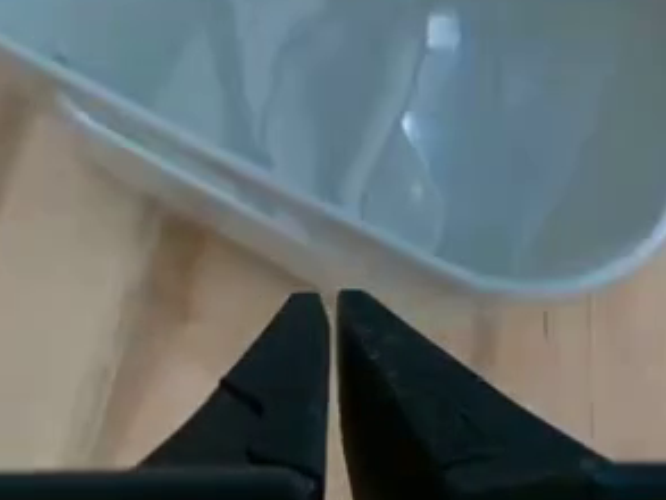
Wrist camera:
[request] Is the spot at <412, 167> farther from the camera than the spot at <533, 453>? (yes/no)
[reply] Yes
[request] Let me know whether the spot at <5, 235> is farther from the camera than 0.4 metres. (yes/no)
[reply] No
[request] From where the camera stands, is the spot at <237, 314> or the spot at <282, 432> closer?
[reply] spot at <282, 432>
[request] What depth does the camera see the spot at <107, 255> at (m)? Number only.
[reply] 0.185
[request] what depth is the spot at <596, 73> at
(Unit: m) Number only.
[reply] 0.198
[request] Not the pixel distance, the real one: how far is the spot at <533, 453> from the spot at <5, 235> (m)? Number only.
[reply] 0.160
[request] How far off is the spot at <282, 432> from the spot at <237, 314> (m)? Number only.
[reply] 0.117
